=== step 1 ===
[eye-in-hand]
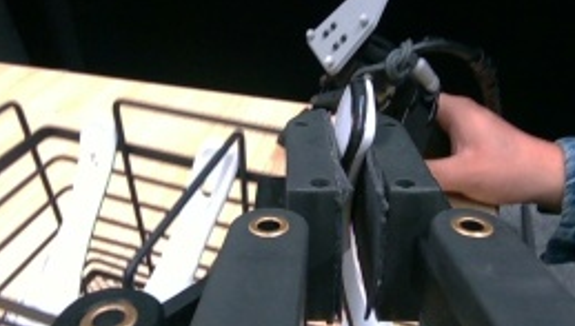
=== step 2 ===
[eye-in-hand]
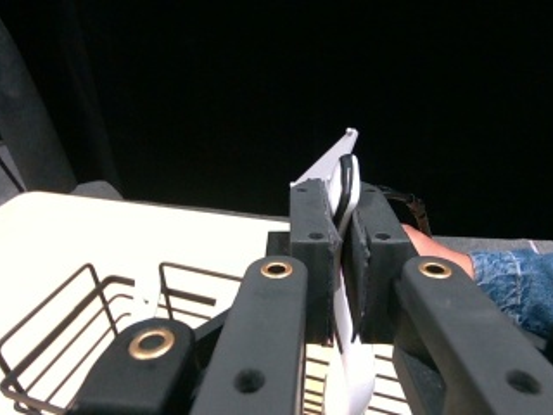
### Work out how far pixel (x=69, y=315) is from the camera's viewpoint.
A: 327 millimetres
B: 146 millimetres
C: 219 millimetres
C: 219 millimetres

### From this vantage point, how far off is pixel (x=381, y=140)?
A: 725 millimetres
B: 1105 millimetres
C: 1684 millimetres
B: 1105 millimetres

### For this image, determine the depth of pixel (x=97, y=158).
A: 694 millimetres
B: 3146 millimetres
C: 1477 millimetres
C: 1477 millimetres

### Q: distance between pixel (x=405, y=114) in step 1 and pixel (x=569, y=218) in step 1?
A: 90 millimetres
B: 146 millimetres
B: 146 millimetres

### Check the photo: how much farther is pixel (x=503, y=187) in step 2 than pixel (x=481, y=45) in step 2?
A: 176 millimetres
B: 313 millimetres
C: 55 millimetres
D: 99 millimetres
A: 176 millimetres

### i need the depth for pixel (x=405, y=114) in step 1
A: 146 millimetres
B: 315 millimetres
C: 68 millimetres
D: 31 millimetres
B: 315 millimetres

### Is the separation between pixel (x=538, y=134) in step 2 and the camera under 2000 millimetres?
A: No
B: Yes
B: Yes

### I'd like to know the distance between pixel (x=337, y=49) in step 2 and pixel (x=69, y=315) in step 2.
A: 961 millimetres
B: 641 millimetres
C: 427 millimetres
A: 961 millimetres

